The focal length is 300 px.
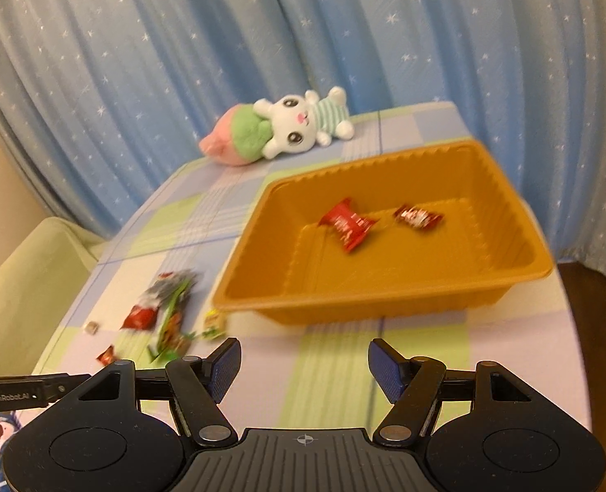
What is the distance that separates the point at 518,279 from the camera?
0.166m

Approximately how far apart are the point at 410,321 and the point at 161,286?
303 millimetres

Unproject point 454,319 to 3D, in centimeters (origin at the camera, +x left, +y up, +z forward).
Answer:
(-12.8, -6.0, 23.2)

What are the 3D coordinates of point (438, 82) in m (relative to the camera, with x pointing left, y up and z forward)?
(-0.322, 0.401, 0.616)

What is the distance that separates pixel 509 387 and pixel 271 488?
2.76 inches

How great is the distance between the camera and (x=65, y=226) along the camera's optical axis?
1187 millimetres

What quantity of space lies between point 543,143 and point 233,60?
90.5 cm

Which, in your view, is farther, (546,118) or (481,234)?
(546,118)

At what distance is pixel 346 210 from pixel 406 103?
516mm

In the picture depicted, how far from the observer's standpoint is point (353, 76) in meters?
0.727

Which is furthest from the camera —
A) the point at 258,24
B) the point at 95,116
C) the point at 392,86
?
the point at 95,116

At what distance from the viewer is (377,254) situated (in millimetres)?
325

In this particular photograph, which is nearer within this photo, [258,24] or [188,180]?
[258,24]

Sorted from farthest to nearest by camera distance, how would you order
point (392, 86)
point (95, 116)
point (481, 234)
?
point (95, 116), point (392, 86), point (481, 234)

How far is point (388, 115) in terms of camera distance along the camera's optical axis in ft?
2.061

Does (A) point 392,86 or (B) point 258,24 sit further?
(A) point 392,86

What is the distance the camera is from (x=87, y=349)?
0.392 metres

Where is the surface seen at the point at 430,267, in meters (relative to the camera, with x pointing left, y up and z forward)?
(-0.125, -0.019, 0.284)

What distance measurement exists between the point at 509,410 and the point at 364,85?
835 mm

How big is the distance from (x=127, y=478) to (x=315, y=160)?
22.36 inches

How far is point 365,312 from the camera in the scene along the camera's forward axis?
0.826 ft

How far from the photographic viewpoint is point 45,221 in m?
1.145

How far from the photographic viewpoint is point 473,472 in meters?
0.038
